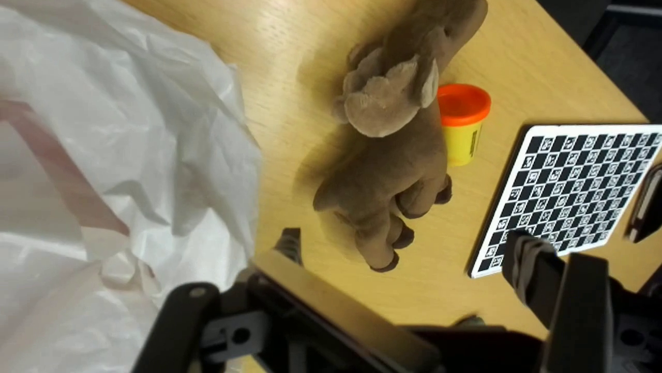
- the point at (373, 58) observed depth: 257 millimeters
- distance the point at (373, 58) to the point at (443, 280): 327 millimeters
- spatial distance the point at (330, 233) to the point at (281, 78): 155 millimeters
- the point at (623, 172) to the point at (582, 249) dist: 139 millimeters
